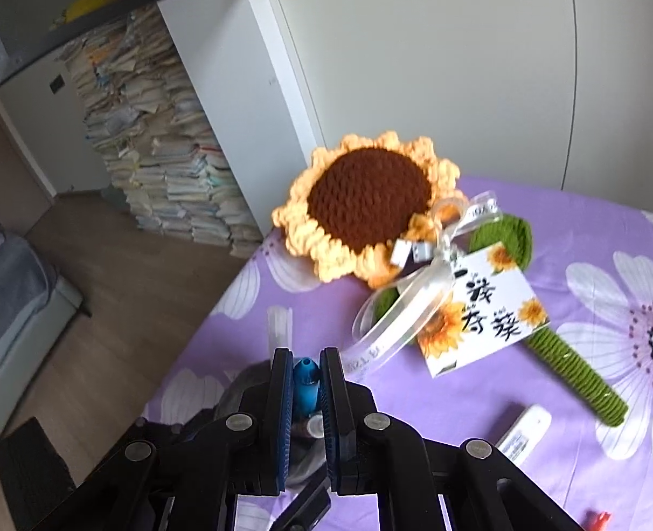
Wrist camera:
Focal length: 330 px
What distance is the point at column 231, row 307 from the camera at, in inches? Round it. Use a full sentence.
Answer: Measured from the camera, the point at column 231, row 307 is 14 inches away.
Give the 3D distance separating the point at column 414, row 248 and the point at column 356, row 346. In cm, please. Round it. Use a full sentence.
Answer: The point at column 414, row 248 and the point at column 356, row 346 sit about 10 centimeters from each other.
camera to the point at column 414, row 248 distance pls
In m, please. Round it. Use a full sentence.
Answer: The point at column 414, row 248 is at a depth of 0.28 meters.
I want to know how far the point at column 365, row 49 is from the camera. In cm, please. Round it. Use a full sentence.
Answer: From the lens, the point at column 365, row 49 is about 50 centimeters away.
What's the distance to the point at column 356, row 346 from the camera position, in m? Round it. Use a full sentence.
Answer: In this image, the depth of the point at column 356, row 346 is roughly 0.23 meters.
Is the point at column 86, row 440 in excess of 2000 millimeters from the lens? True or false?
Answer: False
